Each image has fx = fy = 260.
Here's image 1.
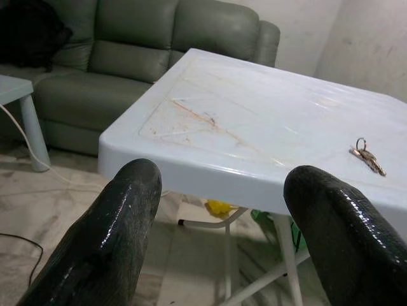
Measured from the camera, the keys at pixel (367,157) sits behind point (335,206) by 0.287 meters.
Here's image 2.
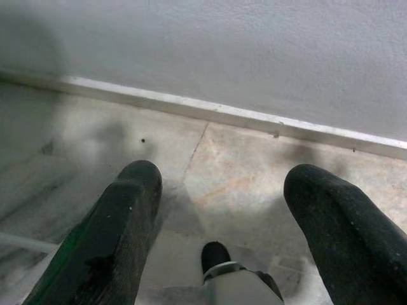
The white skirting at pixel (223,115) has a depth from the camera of 0.618 meters.
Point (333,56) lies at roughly 0.326 meters from the camera.
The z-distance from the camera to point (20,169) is 0.774 meters.
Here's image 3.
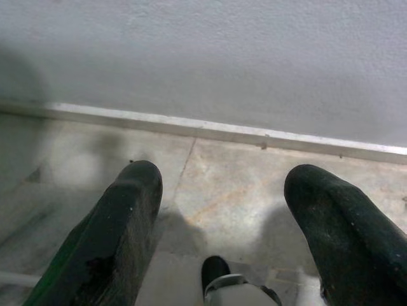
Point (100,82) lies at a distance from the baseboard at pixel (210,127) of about 0.256 meters.
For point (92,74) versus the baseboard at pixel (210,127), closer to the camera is point (92,74).
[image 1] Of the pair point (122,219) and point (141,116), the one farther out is point (141,116).
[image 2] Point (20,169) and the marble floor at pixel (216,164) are 0.597 meters apart.
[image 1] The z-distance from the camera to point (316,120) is 0.481 meters.
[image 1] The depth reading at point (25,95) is 1.089 meters.
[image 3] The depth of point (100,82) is 0.456 meters.
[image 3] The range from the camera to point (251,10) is 0.248 meters.
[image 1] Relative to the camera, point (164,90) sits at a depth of 0.460 meters.
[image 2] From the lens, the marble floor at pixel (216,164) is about 0.663 meters away.
